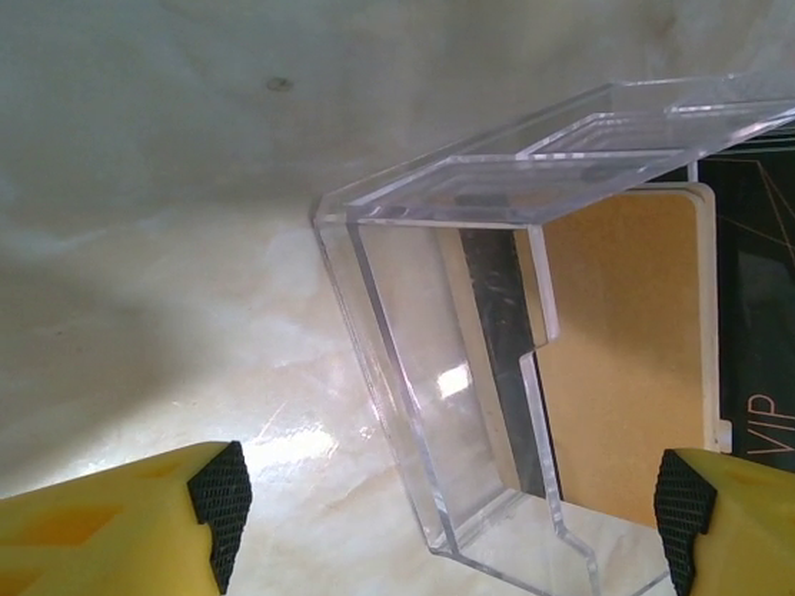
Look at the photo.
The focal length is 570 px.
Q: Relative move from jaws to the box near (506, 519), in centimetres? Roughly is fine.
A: 2 cm right, 7 cm down, 5 cm forward.
